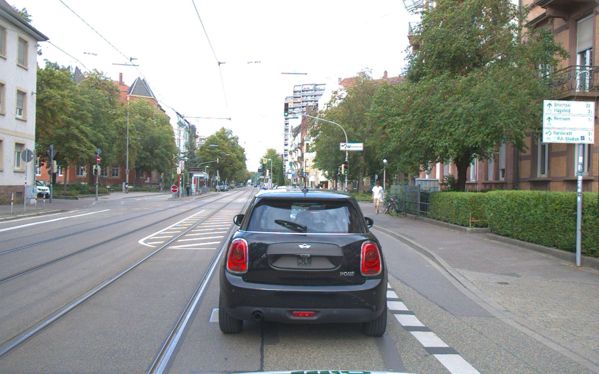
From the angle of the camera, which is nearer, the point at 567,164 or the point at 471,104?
the point at 471,104

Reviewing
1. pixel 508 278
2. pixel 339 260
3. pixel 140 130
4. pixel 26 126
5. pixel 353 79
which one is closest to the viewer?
pixel 339 260

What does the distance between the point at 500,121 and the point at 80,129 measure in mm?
45731

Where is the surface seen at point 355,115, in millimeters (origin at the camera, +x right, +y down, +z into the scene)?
(5563, -7104, 54620)

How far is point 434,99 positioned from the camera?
17.8 metres

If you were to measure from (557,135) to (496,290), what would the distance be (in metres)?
3.54

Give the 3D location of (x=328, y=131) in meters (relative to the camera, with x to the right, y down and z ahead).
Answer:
(2.47, -5.22, 52.91)

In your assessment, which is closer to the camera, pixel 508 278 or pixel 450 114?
pixel 508 278

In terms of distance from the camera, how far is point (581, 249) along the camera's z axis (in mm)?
9514

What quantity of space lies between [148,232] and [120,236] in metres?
1.13

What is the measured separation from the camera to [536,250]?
37.1 ft

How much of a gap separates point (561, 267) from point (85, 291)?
8.25 m

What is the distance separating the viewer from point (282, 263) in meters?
4.61

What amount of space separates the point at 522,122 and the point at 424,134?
3.21 m

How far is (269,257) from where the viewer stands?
15.4 ft

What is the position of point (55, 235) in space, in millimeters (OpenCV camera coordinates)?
(-6992, 1392, 14166)

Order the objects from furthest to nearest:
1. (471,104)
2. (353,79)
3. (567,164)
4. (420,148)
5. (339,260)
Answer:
(353,79) > (567,164) > (420,148) > (471,104) > (339,260)

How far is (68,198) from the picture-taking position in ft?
153

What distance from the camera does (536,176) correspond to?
21729mm

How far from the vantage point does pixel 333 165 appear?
58.2 m

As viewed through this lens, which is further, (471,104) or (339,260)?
(471,104)

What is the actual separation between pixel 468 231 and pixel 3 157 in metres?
25.5

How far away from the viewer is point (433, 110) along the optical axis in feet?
59.1
